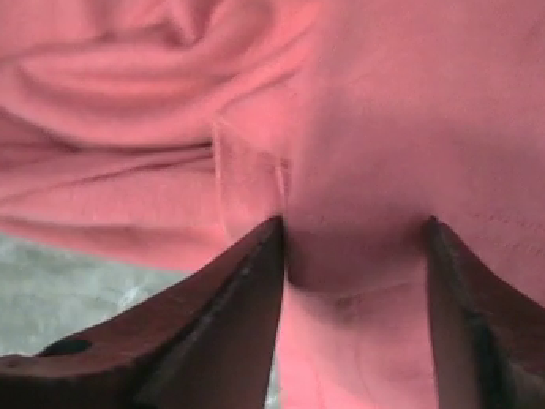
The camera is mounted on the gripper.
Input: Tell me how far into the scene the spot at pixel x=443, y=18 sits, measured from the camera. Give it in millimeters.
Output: 110 millimeters
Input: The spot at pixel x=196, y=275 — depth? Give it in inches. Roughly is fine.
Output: 4 inches
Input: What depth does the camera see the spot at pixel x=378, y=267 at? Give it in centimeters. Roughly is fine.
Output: 15 centimeters
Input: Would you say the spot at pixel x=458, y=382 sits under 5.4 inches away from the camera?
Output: yep
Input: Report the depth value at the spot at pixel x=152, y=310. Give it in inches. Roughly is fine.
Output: 4 inches
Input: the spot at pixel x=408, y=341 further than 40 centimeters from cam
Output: nope
